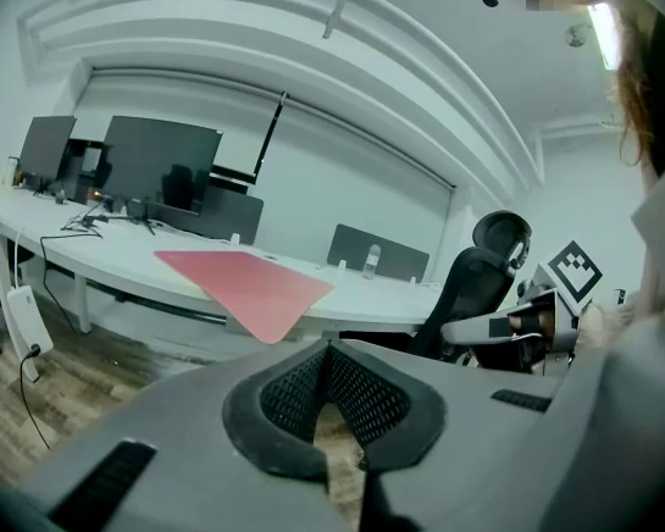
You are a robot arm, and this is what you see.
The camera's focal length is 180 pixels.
Prompt: Please determine how far apart the spot at column 444, row 262 and the mat ahead at column 247, row 286 are. Measure in meters.
Response: 1.773

Prompt: is the mat ahead at column 247, row 286 more distant from the lens than the spot at column 403, row 122
Response: no

Prompt: How far away does the spot at column 444, row 262 sit from the point where this was shot, in meters?
Response: 1.632

